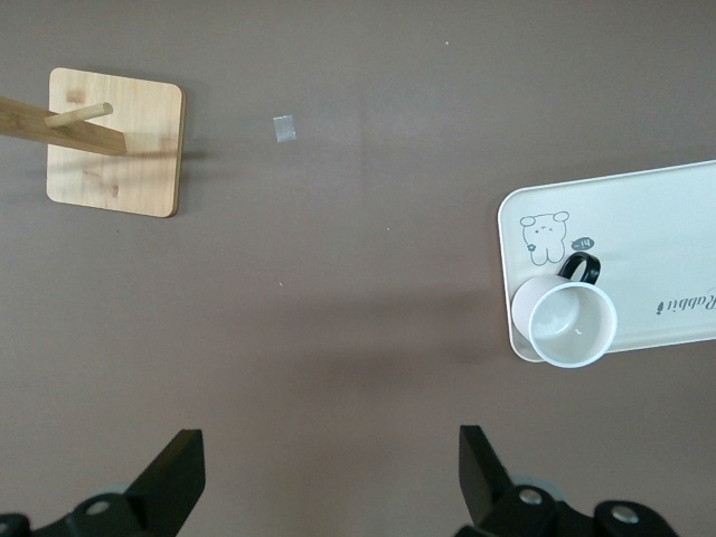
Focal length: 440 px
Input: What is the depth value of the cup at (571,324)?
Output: Maybe 54.7 centimeters.
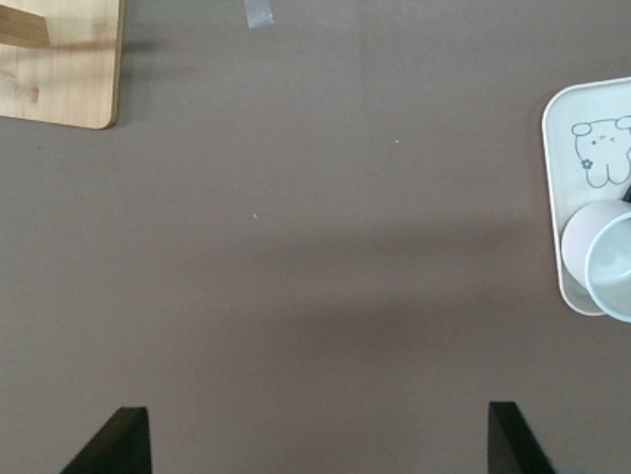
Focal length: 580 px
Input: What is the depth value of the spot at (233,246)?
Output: Maybe 56.7 centimeters.
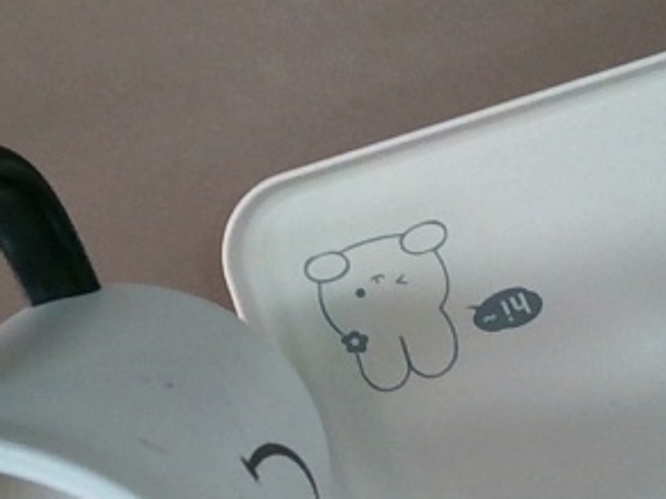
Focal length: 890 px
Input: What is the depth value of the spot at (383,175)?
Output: Maybe 35.3 centimeters.
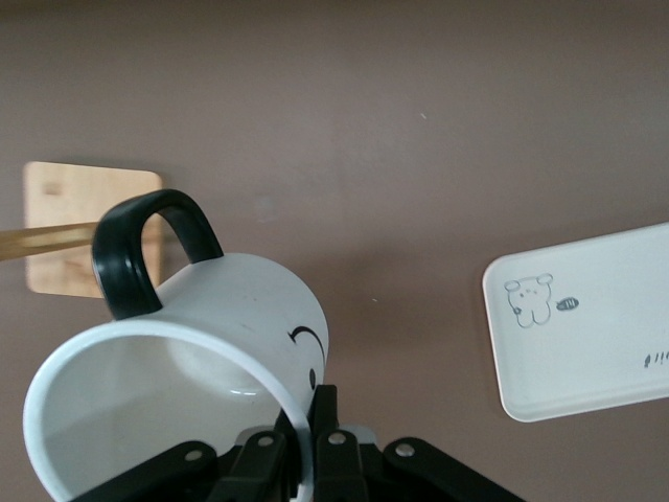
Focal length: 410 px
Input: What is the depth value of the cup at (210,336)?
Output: Maybe 11.7 centimeters.
